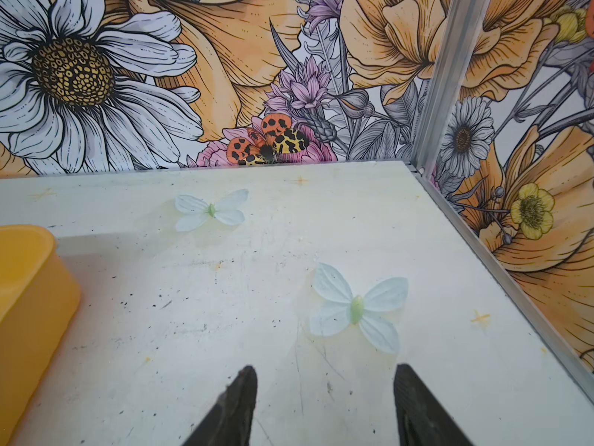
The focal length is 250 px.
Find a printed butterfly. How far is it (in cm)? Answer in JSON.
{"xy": [277, 140], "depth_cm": 46.9}
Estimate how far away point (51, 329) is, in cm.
19.9
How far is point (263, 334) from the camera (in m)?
0.228
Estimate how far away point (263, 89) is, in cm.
41.5
